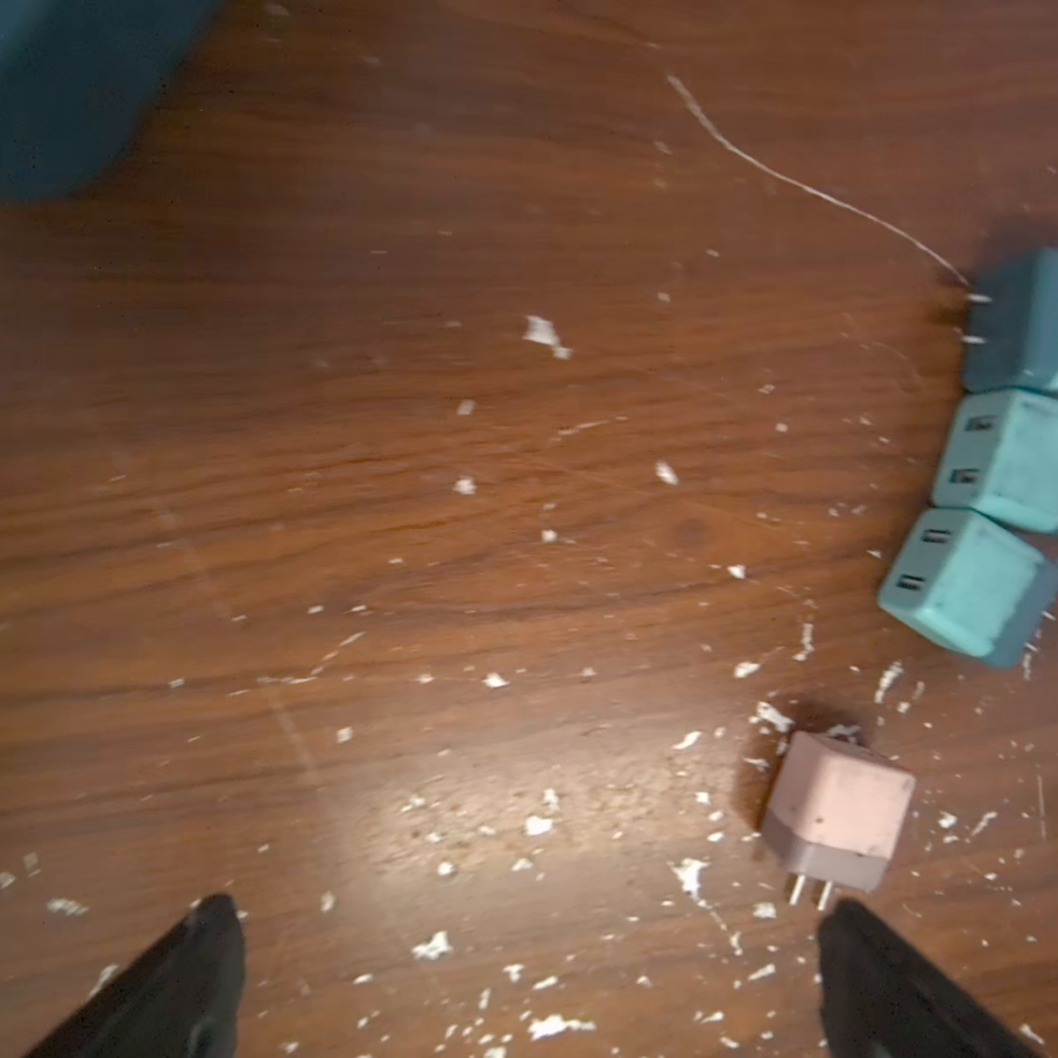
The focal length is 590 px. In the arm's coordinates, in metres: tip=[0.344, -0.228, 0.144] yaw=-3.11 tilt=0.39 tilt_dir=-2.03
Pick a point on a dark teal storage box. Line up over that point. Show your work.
Dark teal storage box: pixel (2, 93)
Spot straight below the gripper: (457, 655)
Gap right in the image ≈ -0.093 m
Gap up in the image ≈ 0.132 m
Image right, in the arm's axes = (cos(yaw), sin(yaw)) = (cos(-3.11), sin(-3.11)) = (-1.000, -0.032)
Image up, in the arm's axes = (-sin(yaw), cos(yaw)) = (0.032, -1.000)
Move = gap right * image right + gap up * image up = -0.093 * (-1.000, -0.032) + 0.132 * (0.032, -1.000) = (0.097, -0.129) m
Target = tip + move = (0.344, -0.228) + (0.097, -0.129) = (0.441, -0.357) m
Length of the move = sqrt(0.097^2 + (-0.129)^2) = 0.161 m
Lined up before moving (within 0.02 m)? 0.161 >= 0.02, so no
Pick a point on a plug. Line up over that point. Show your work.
Plug: pixel (842, 791)
Spot straight below the gripper: (457, 655)
Gap right in the image ≈ 0.139 m
Gap up in the image ≈ -0.048 m
Image right, in the arm's axes = (cos(yaw), sin(yaw)) = (cos(-3.11), sin(-3.11)) = (-1.000, -0.032)
Image up, in the arm's axes = (-sin(yaw), cos(yaw)) = (0.032, -1.000)
Move = gap right * image right + gap up * image up = 0.139 * (-1.000, -0.032) + (-0.048) * (0.032, -1.000) = (-0.141, 0.044) m
Target = tip + move = (0.344, -0.228) + (-0.141, 0.044) = (0.203, -0.184) m
Length of the move = sqrt((-0.141)^2 + 0.044^2) = 0.148 m
Lined up before moving (within 0.02 m)? 0.148 >= 0.02, so no
